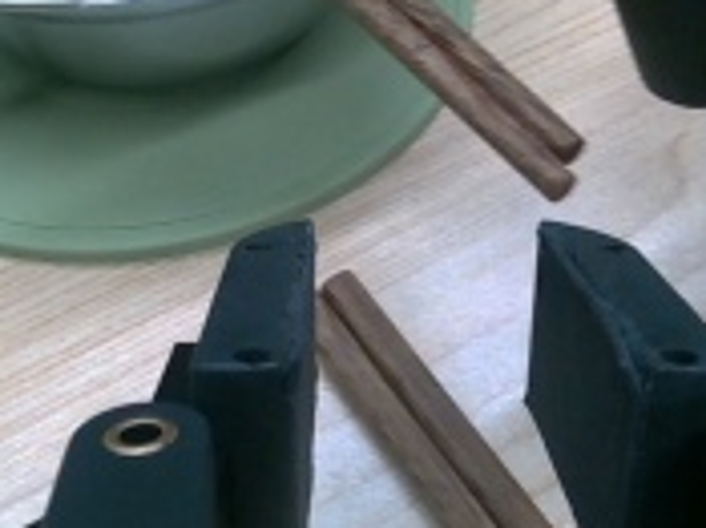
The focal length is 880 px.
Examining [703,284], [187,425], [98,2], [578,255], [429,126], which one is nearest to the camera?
[187,425]

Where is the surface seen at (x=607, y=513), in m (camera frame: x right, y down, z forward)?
(0.023, 0.023, 0.081)

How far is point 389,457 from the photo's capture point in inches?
5.91

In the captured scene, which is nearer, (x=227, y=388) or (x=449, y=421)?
(x=227, y=388)

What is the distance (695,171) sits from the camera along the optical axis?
18.7 centimetres

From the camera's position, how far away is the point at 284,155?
18.8 cm

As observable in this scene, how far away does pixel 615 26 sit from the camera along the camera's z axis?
0.21m

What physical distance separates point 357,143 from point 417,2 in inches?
2.33

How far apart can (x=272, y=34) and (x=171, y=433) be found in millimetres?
136

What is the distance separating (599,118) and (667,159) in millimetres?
18

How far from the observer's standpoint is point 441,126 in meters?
0.20

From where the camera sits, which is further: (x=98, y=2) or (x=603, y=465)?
(x=98, y=2)

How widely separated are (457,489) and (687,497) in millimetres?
68

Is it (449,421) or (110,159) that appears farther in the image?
(110,159)

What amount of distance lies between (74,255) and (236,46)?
55mm

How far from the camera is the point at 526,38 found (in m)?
0.21

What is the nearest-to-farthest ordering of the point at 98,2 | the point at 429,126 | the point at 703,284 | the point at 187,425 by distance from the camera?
the point at 187,425
the point at 98,2
the point at 703,284
the point at 429,126

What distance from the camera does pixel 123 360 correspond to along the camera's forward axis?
16.3cm

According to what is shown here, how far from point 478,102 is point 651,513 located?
0.06m

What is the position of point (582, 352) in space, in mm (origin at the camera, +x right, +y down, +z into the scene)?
(22, 9, 86)

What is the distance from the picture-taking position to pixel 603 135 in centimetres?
19.3

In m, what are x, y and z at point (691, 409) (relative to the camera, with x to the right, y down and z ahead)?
(0.028, 0.012, 0.073)

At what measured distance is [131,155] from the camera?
0.19 m
